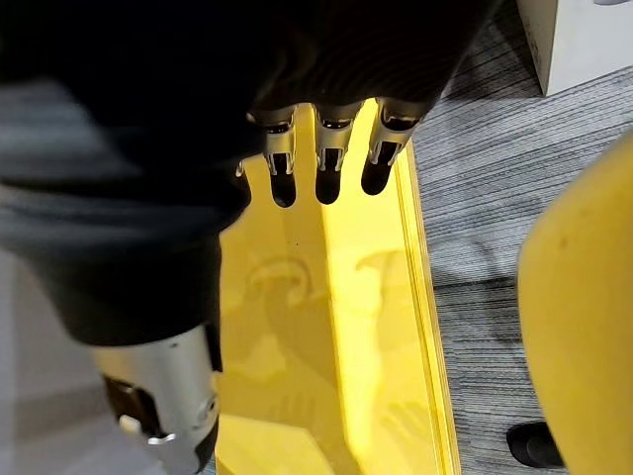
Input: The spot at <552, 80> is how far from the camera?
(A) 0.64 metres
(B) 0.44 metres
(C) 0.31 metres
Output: (B)
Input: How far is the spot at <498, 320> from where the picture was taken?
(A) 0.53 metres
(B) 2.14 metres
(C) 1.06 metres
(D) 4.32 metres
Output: (A)
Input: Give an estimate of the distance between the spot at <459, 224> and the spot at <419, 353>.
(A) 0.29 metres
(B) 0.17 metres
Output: (A)
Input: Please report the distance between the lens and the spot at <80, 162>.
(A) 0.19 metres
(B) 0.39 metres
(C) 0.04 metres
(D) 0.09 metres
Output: (C)
